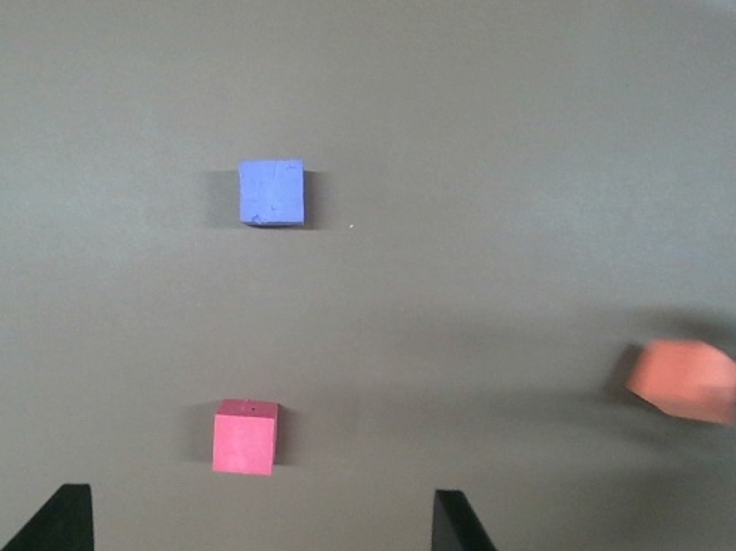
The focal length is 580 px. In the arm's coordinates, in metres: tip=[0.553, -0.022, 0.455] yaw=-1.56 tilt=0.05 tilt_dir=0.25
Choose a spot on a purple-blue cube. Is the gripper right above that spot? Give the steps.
Purple-blue cube: at (270, 182)
Spot straight below the gripper: (296, 344)
Offset right in the picture ≈ -0.020 m
Offset up in the picture ≈ 0.163 m
Picture right, in the arm's axes = (cos(yaw), sin(yaw)) = (cos(-1.56), sin(-1.56)) = (0.011, -1.000)
Picture up, in the arm's axes = (-sin(yaw), cos(yaw)) = (1.000, 0.011)
Move = offset right × picture right + offset up × picture up = -0.020 × (0.011, -1.000) + 0.163 × (1.000, 0.011) = (0.163, 0.022) m
New position = tip + move = (0.553, -0.022) + (0.163, 0.022) = (0.716, 0.000) m
Length of the move = √(0.163² + 0.022²) = 0.164 m
Lined up (within 0.02 m)? 0.164 ≥ 0.02, so no
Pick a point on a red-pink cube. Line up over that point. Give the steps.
Red-pink cube: at (243, 440)
Spot straight below the gripper: (296, 344)
Offset right in the picture ≈ -0.053 m
Offset up in the picture ≈ -0.088 m
Picture right, in the arm's axes = (cos(yaw), sin(yaw)) = (cos(-1.56), sin(-1.56)) = (0.011, -1.000)
Picture up, in the arm's axes = (-sin(yaw), cos(yaw)) = (1.000, 0.011)
Move = offset right × picture right + offset up × picture up = -0.053 × (0.011, -1.000) + (-0.088) × (1.000, 0.011) = (-0.089, 0.052) m
New position = tip + move = (0.553, -0.022) + (-0.089, 0.052) = (0.464, 0.030) m
Length of the move = √((-0.089)² + 0.052²) = 0.103 m
Lined up before the move (within 0.02 m)? 0.103 ≥ 0.02, so no
